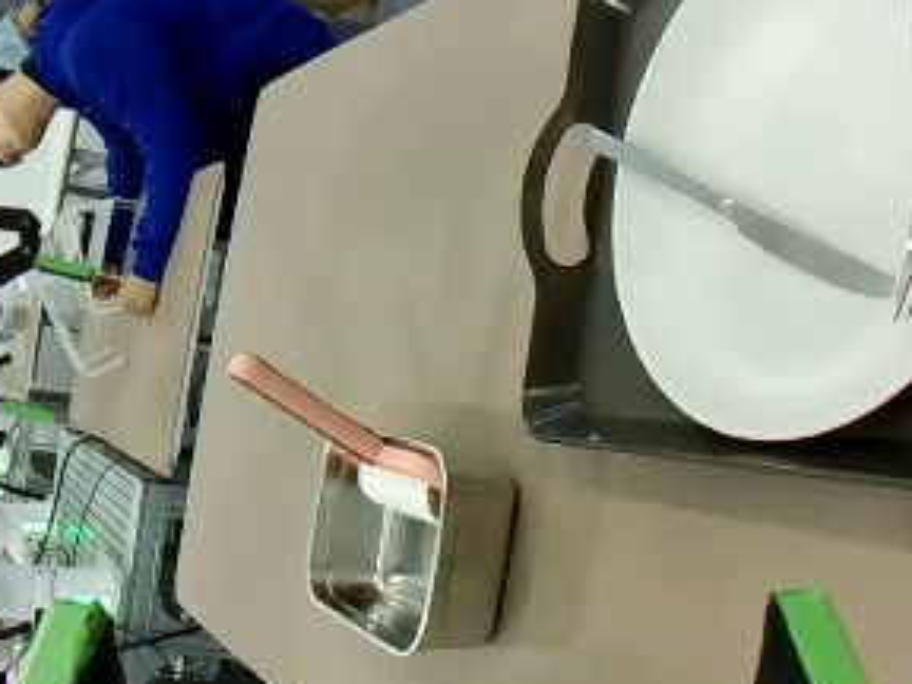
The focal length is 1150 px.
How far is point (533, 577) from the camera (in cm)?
64.9
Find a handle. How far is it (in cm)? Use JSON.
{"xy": [245, 365], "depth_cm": 67.0}
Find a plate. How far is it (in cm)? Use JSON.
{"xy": [780, 93], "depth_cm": 52.8}
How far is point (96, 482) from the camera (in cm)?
253.8
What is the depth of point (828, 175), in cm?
48.9
